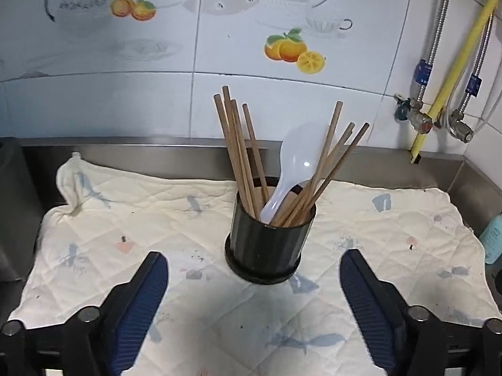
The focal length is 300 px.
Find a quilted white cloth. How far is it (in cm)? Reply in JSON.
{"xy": [242, 373], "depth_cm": 28.0}
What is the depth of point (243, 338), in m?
0.32
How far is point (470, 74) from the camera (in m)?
0.46
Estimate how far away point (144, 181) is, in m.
0.46
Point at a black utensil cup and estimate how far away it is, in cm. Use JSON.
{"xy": [261, 252], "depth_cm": 35.9}
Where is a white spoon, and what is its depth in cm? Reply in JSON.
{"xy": [298, 155], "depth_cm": 39.5}
